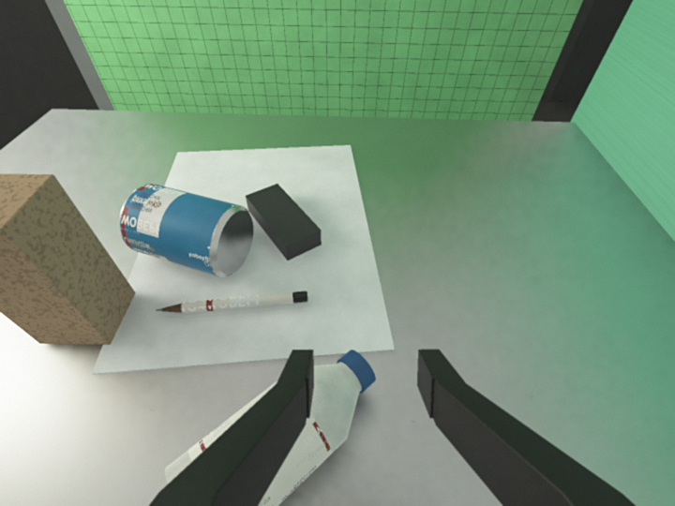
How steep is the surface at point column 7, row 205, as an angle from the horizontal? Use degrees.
0
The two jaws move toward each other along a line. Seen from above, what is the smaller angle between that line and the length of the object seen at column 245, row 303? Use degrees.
7
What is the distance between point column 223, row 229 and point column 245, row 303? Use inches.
3
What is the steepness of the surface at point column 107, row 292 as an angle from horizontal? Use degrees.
90
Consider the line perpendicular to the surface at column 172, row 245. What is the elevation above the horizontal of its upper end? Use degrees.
22
